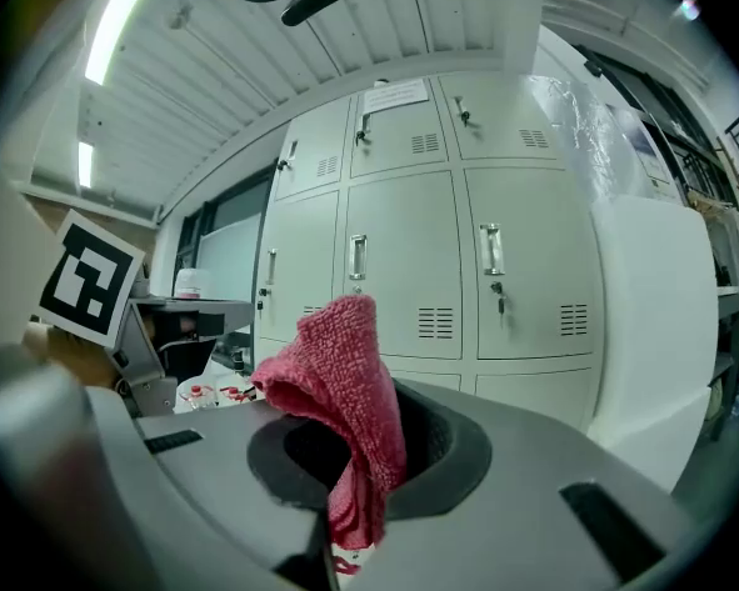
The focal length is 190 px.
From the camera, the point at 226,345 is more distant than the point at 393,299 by 154.7 cm.
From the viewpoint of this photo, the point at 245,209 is 190.5 cm away.
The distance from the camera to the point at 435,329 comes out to 36.2 cm.
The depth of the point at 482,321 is 33.1 cm.
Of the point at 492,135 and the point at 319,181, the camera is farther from the point at 319,181.
